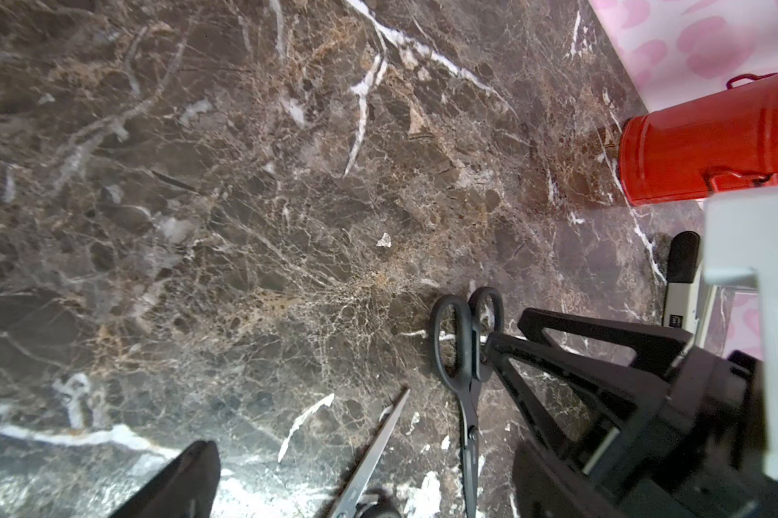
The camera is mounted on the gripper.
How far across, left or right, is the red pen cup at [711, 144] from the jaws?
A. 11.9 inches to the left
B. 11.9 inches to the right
B
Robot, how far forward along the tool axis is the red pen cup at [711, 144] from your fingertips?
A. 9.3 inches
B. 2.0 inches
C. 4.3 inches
A
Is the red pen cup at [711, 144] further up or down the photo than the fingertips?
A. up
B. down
A
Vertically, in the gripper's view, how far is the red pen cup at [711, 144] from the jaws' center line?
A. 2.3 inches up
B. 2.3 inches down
A
